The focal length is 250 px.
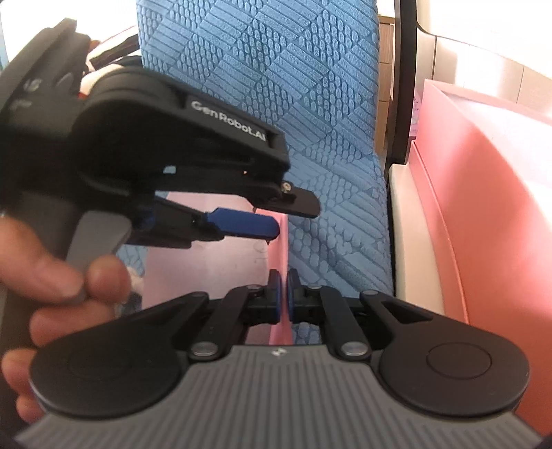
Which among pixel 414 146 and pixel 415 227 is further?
pixel 414 146

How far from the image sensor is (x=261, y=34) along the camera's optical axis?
0.916 feet

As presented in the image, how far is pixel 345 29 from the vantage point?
244 mm

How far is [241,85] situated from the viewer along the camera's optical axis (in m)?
0.33

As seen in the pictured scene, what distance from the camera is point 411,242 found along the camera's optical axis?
0.22 metres

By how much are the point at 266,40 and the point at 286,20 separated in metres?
0.04

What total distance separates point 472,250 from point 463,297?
0.105ft

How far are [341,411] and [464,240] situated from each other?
165 millimetres

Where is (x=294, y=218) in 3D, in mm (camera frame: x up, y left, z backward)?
(-8, -14, -252)

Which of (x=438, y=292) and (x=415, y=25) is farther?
(x=415, y=25)

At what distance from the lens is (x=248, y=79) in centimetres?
32.4

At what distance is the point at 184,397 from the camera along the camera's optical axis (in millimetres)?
37

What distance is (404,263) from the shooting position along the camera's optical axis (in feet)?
0.66

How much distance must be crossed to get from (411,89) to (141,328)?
1.115ft

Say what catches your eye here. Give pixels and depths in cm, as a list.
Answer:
- blue cover (310, 104): 31.8 cm

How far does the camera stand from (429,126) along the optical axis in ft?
0.75

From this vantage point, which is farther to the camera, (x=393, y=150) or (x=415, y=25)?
(x=393, y=150)

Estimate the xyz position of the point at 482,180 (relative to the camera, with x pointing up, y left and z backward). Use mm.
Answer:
(20, -130, -126)
